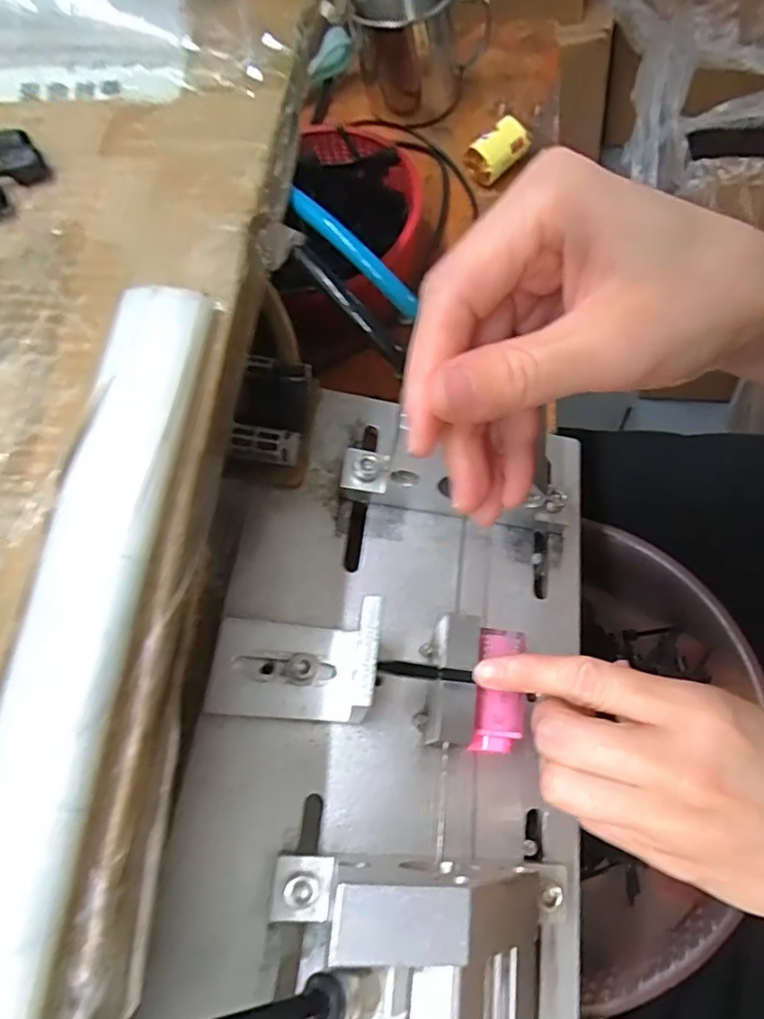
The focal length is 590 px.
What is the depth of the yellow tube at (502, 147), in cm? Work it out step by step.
Edges: (472, 175), (526, 127)
True size ≈ 4.8 cm
Apparent size = √((526 − 472)² + (175 − 127)²) = 72 px
Distance = focal length × true size / apparent size = 590 × 4.8 / 72 = 39.3 cm
